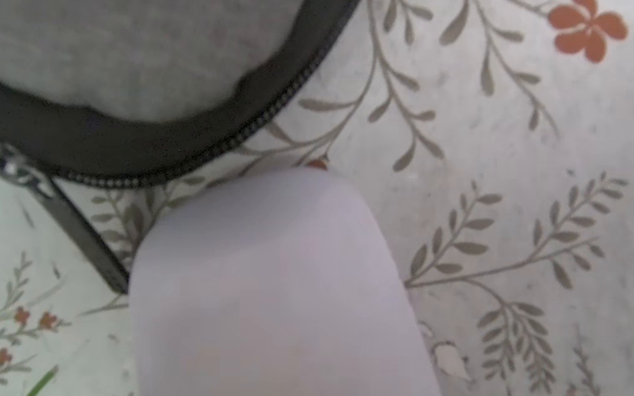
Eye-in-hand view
> As seen in the photo, which lies farther from the camera: the spot at pixel (462,258) or the spot at pixel (90,129)?
Of the spot at pixel (462,258) and the spot at pixel (90,129), the one farther from the camera is the spot at pixel (462,258).
> Does the zip located at (174,165) fall at a range of less than 200 millimeters from the camera? Reply YES or NO.
YES
